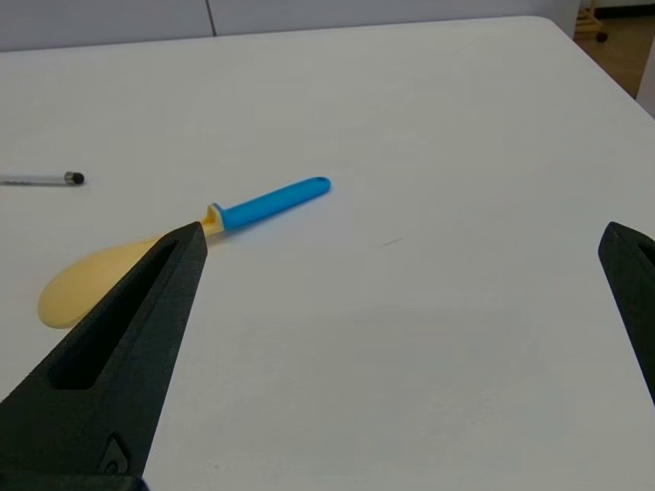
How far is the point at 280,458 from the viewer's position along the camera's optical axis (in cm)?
25.1

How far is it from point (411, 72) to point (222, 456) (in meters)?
0.427

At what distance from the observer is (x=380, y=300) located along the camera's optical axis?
314 mm

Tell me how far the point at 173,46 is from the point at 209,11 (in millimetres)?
63

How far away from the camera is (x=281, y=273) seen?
0.339 meters

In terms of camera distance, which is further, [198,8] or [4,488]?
[198,8]

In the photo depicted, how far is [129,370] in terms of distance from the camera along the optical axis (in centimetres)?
8.8

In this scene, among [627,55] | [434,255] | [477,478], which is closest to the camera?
[477,478]

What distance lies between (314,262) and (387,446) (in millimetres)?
136

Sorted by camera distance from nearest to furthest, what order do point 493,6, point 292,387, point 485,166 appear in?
point 292,387 < point 485,166 < point 493,6

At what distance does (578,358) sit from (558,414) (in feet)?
0.126

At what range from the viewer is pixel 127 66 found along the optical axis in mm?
613

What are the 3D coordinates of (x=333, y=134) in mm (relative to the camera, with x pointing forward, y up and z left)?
(457, 100, -6)

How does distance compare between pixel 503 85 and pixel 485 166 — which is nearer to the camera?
pixel 485 166

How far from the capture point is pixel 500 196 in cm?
37.3

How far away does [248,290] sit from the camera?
1.088 ft

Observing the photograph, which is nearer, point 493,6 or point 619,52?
point 493,6

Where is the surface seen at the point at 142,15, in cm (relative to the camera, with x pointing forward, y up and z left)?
(64.0, 28.6, 22.9)

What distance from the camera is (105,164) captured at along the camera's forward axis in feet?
1.504

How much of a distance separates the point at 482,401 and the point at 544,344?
5.4 cm

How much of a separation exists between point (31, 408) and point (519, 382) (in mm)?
245

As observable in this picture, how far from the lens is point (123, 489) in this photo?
0.066m

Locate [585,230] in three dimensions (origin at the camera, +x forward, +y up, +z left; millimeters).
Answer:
(341, 11, -181)
